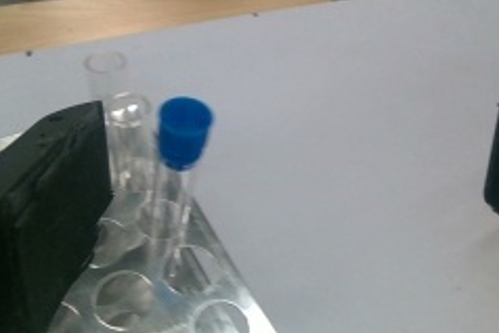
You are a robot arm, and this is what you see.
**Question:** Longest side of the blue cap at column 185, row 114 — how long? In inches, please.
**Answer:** 0.8 in

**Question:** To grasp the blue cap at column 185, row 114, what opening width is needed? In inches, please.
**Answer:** 0.5 in

